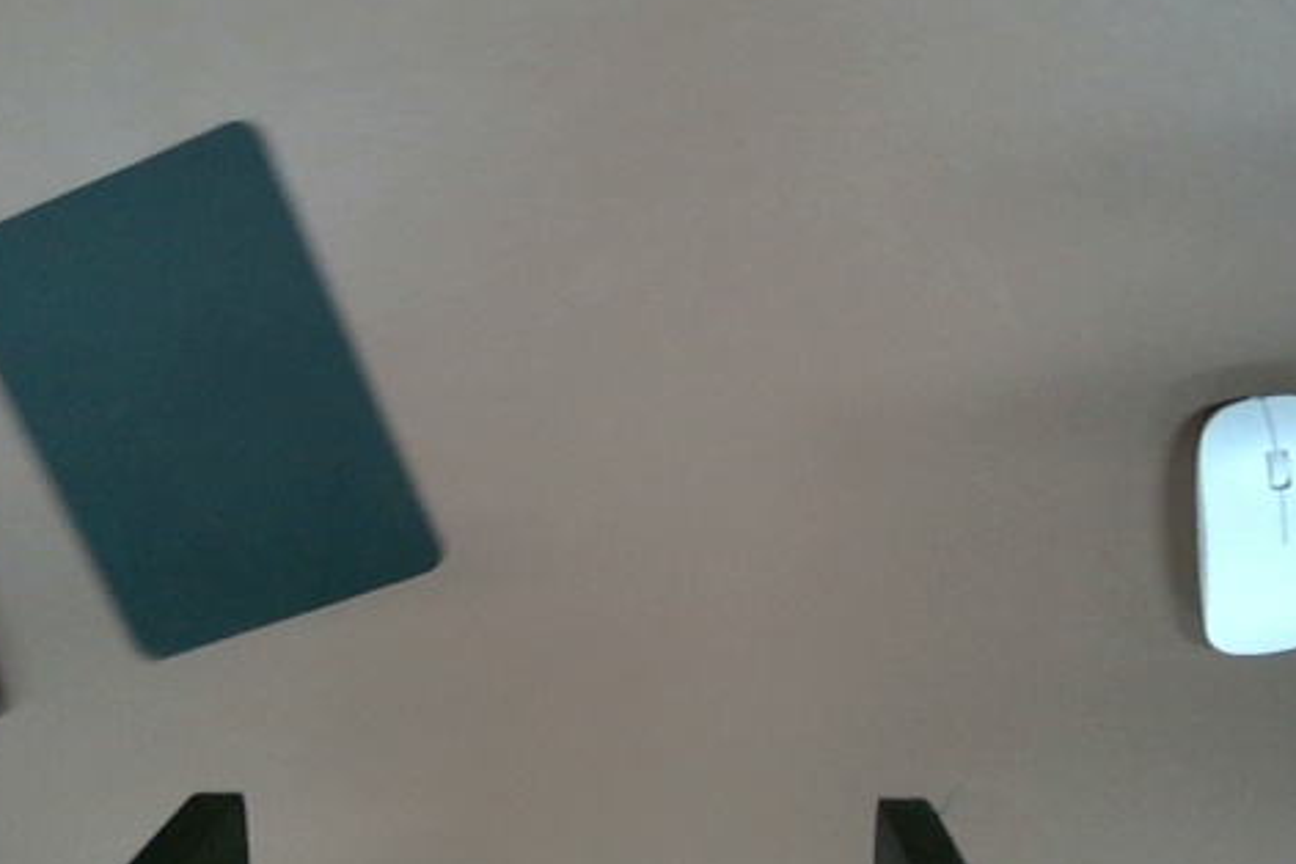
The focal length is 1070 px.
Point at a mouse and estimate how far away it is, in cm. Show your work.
Pixel: (1272, 521)
Endpoints: (1272, 397), (1282, 650)
Size in the image = √((1282 − 1272)² + (650 − 397)²) = 253 px
Actual size ≈ 10.8 cm
Depth = focal length × actual size ÷ size in the image = 1070 × 10.8 ÷ 253 = 45.7 cm
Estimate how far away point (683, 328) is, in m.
0.444
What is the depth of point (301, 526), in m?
0.482
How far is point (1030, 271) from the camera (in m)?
0.426
